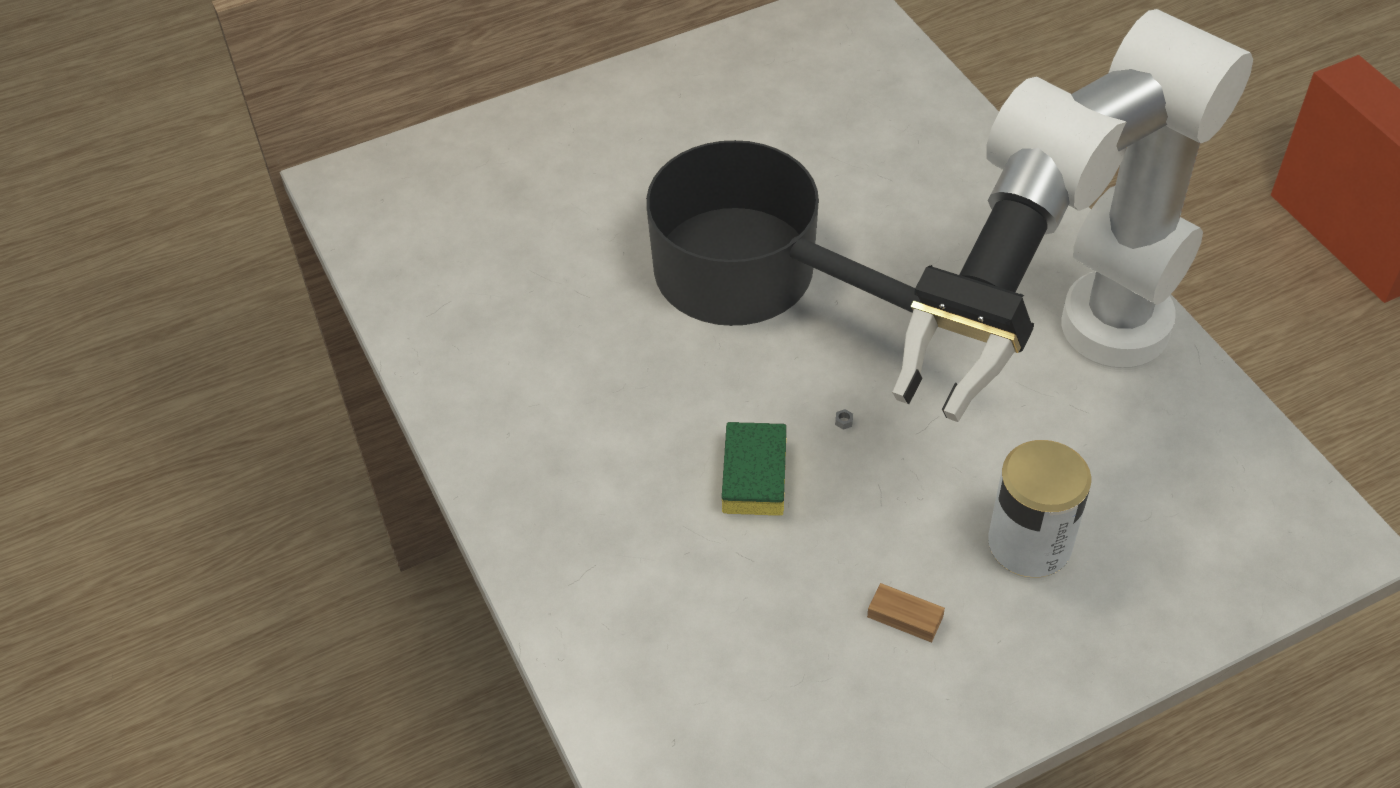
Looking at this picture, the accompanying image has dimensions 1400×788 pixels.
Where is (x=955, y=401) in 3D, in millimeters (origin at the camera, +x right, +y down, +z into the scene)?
(200, 6, 1237)

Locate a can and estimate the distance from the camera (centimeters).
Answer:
(1038, 508), 130.4 centimeters

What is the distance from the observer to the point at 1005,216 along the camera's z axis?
1273mm

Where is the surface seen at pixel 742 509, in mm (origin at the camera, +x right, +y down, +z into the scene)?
(38, 104, 1429)

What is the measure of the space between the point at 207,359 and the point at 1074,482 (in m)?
1.752

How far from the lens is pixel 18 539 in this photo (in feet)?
7.966

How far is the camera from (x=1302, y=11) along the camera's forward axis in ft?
10.265

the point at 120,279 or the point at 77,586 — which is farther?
the point at 120,279

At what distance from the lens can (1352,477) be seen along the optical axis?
2430mm

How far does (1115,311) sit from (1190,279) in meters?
1.275

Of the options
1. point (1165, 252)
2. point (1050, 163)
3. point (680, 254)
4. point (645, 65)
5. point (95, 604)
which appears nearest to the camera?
point (1050, 163)

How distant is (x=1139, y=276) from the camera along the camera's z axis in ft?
4.714

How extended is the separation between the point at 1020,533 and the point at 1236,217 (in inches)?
64.88

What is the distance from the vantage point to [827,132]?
1753 millimetres

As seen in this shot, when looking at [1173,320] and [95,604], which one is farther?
[95,604]

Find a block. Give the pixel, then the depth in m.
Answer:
[905, 612], 1.350 m

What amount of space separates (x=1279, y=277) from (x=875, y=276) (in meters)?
1.481

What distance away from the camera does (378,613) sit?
2.328 metres

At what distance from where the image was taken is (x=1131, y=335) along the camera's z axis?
1511 mm
